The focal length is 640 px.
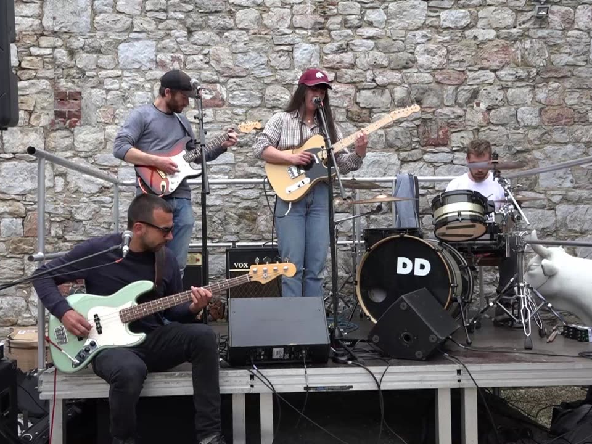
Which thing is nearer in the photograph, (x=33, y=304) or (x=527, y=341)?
(x=527, y=341)

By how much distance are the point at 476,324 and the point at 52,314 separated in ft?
9.10

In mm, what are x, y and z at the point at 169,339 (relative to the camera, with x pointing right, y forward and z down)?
(-631, 3204, 588)

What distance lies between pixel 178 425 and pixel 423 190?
3521mm

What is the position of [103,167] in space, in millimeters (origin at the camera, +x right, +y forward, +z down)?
(-1810, 6008, -514)

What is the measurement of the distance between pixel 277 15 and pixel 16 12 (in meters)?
2.43

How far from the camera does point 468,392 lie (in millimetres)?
3372

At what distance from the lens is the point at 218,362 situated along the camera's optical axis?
125 inches

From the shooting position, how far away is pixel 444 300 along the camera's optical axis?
394cm

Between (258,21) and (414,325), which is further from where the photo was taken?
(258,21)

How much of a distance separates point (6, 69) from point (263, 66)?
3466 mm

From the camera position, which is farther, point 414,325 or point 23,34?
point 23,34

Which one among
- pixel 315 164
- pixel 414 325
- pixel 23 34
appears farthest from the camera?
pixel 23 34

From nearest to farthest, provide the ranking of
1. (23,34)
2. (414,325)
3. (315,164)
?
(414,325), (315,164), (23,34)

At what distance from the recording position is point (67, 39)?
601cm

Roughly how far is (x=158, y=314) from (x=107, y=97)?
3269 millimetres

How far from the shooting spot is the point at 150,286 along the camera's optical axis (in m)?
3.19

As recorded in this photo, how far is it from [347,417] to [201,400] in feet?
3.35

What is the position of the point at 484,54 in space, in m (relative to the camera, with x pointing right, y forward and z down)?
(1.80, 6.24, -1.60)

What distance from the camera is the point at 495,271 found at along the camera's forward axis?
20.3ft

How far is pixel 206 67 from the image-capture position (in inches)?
240

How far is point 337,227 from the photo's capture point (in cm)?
600

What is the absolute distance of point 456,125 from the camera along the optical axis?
623 cm
